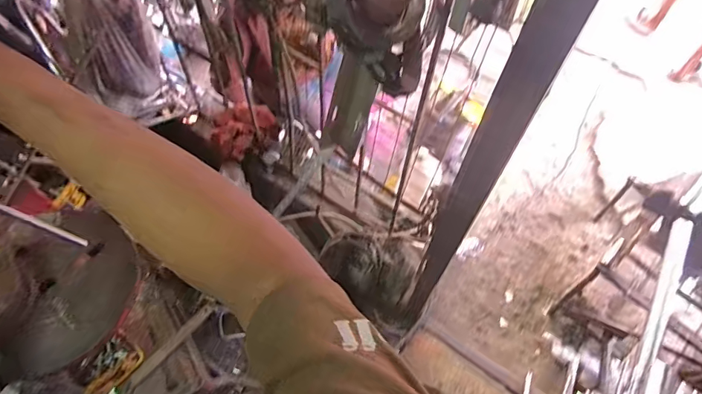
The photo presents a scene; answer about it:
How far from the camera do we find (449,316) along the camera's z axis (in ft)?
5.253

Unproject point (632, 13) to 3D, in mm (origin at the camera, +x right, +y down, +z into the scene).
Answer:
(1363, -889, 2151)

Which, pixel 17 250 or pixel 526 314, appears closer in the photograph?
pixel 17 250

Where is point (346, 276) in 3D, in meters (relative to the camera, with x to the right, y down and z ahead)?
(-0.010, 0.230, 1.285)

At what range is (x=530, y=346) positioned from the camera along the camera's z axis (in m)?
1.516

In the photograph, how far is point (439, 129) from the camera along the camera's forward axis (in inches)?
70.58

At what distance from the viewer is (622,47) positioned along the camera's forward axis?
2228 millimetres

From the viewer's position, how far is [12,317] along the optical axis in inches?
23.26

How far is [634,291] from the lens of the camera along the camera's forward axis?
1433 mm

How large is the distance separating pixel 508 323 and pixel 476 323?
0.124 m

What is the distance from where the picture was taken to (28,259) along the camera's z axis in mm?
660

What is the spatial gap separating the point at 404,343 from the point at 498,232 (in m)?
0.650

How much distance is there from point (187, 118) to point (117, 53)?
38.7cm

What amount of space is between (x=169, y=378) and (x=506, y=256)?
1.330 meters

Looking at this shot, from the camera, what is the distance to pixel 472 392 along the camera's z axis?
4.569 feet

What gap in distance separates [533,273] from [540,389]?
436mm

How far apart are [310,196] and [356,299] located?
0.357 metres

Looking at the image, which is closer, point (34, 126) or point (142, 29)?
point (34, 126)

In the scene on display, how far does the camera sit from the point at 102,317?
2.014 ft

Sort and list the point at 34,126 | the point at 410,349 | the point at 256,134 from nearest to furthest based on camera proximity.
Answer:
the point at 34,126
the point at 256,134
the point at 410,349

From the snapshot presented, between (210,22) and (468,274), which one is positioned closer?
(210,22)

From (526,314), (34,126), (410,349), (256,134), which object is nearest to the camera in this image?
(34,126)

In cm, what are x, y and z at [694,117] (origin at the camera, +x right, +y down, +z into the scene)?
(166.2, -38.3, 213.8)
